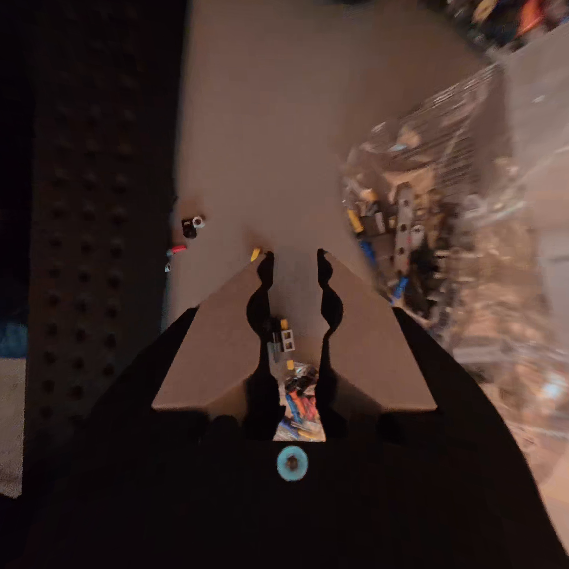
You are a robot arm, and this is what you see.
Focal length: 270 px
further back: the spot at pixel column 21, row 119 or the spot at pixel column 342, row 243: the spot at pixel column 21, row 119
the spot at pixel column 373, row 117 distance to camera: 194 millimeters
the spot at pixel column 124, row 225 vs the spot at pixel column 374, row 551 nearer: the spot at pixel column 374, row 551
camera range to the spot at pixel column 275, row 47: 194 millimeters
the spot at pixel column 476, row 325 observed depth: 180 millimeters
